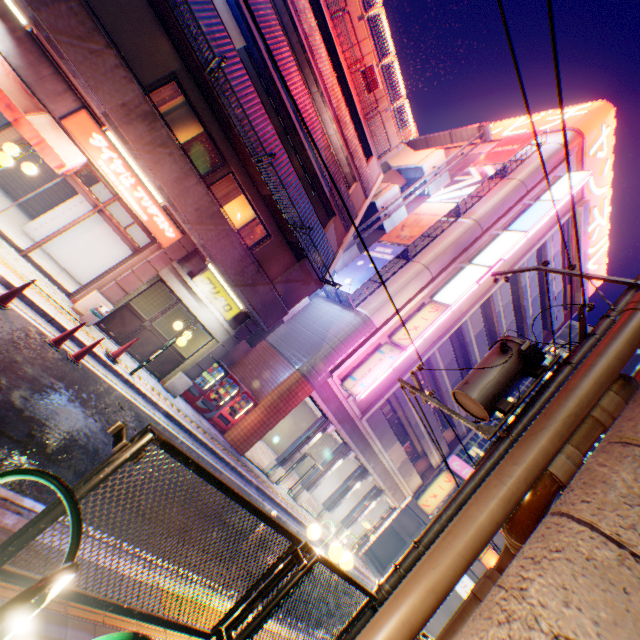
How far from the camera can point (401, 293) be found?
678 inches

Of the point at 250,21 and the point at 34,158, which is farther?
the point at 34,158

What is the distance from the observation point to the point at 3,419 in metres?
4.73

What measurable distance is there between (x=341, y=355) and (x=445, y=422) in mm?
14620

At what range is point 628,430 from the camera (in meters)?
1.42

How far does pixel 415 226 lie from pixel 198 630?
64.7 feet

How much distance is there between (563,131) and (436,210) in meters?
16.5

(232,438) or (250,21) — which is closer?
(250,21)

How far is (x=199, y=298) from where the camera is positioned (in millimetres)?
11703

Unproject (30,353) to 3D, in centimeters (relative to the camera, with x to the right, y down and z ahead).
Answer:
(-595, 69, 658)

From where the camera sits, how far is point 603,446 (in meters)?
1.46

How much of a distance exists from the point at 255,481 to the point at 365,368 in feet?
23.6

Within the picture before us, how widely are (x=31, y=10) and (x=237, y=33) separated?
268 inches

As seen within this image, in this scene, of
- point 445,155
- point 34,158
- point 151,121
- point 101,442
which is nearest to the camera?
point 101,442

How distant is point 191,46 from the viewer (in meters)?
8.75

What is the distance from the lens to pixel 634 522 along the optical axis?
3.82 ft

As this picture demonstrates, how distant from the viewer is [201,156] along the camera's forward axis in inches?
437

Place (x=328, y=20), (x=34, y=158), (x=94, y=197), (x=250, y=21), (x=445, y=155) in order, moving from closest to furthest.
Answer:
(x=94, y=197) → (x=250, y=21) → (x=34, y=158) → (x=328, y=20) → (x=445, y=155)

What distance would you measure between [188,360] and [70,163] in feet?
23.2

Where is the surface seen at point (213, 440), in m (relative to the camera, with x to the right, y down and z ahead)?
(-4.19, 4.74, 12.58)

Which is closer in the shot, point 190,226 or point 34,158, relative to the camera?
point 190,226

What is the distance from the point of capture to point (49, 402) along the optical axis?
5.95 m

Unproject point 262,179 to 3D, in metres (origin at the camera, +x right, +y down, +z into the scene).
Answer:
(-1.98, -4.85, 11.05)
